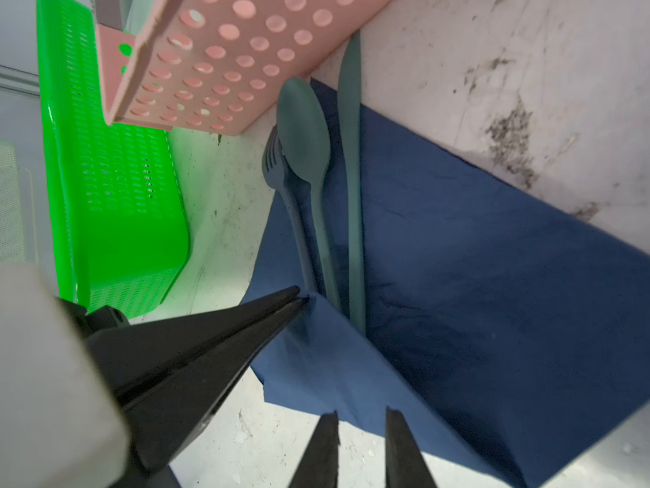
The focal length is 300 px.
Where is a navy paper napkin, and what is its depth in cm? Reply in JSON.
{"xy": [535, 299], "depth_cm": 10.4}
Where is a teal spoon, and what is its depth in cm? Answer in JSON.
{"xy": [306, 133], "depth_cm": 16.3}
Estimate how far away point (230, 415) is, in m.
0.285
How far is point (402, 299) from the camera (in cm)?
14.2
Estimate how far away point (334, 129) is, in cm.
16.5
